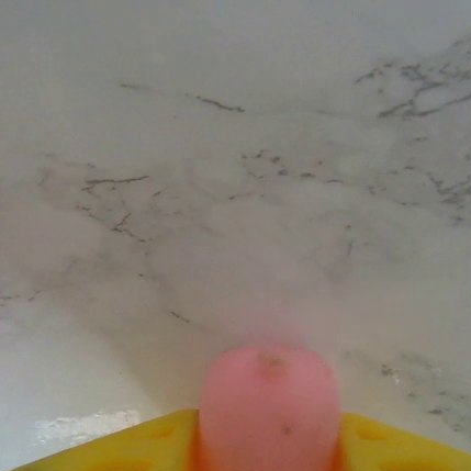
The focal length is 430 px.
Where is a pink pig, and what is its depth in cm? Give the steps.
Pixel: (269, 384)
Endpoints: (200, 435), (337, 436)
Span in pixels = sqrt((337 - 200)^2 + (436 - 435)^2) = 137 px
Physical span: about 2.6 cm
Depth = focal length * physical span / span in pixels = 430 * 2.6 / 137 = 8.2 cm
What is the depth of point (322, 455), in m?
0.08
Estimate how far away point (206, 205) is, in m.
0.09
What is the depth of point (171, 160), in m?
0.09
